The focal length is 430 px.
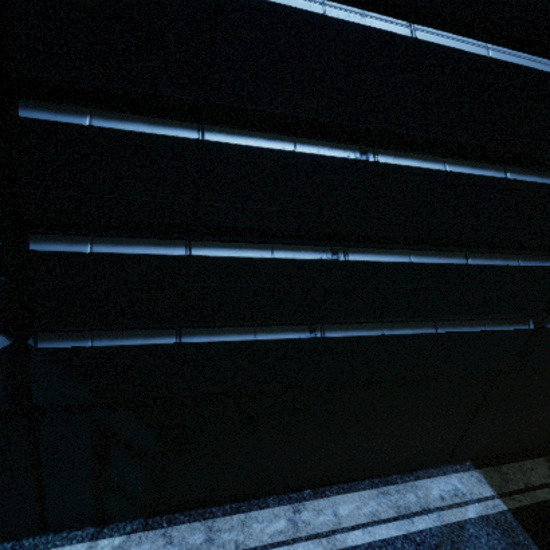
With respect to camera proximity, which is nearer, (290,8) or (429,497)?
(290,8)

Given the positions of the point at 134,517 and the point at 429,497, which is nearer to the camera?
the point at 134,517

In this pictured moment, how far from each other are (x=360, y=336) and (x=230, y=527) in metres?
3.20

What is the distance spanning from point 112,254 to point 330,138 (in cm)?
204

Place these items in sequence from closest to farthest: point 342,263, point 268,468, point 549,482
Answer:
point 342,263 → point 268,468 → point 549,482

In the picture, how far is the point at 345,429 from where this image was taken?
5.86 metres

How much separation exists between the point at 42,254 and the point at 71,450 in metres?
2.46

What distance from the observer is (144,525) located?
5465 mm

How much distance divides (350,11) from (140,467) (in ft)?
16.5

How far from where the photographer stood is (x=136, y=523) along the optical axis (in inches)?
215

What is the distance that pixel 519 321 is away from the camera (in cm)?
555

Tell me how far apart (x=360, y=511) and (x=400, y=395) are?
74.1 inches

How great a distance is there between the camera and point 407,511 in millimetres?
6351

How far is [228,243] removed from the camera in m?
3.72

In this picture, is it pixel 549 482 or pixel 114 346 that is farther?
pixel 549 482

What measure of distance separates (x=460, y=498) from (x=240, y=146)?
649 cm

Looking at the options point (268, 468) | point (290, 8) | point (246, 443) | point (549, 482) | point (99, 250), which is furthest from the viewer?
point (549, 482)

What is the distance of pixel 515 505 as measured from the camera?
269 inches

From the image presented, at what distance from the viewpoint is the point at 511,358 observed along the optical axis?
5.81 meters

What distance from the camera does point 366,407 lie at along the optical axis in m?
5.74

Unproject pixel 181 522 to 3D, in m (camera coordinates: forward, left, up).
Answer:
(5.58, 1.21, -3.21)

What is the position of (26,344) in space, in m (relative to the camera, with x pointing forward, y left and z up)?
(4.01, 2.32, -0.65)

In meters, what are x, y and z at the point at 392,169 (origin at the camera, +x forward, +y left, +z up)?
(3.74, -1.03, 0.92)
